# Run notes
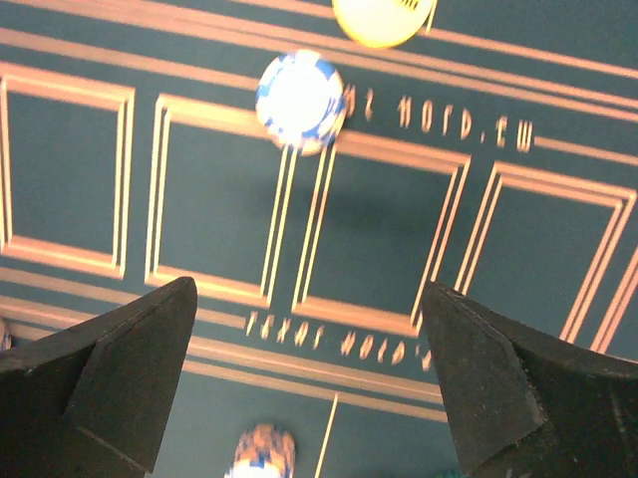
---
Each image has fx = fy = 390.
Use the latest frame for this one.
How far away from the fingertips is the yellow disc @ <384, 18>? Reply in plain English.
My estimate: 135 mm.

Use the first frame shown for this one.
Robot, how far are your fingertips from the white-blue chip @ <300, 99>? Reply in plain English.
My estimate: 91 mm.

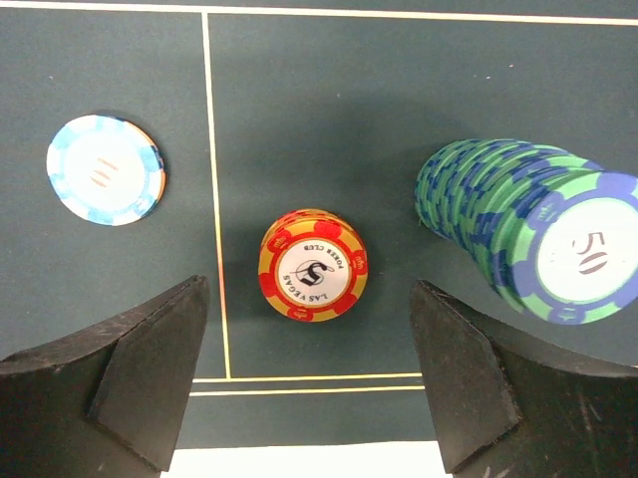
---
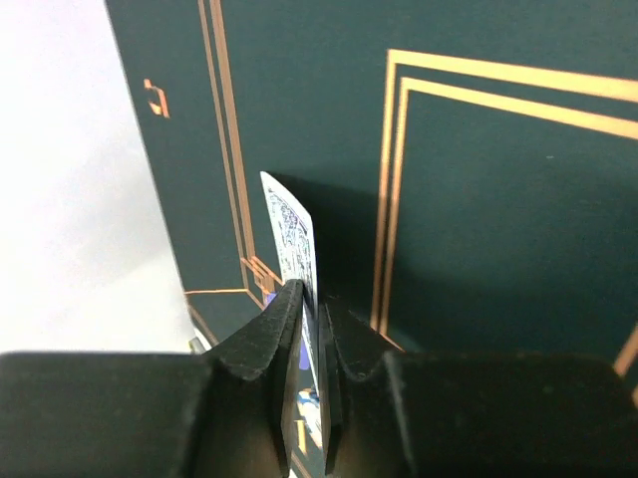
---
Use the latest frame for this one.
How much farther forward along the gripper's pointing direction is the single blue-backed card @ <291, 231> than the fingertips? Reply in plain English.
Looks like 23 mm.

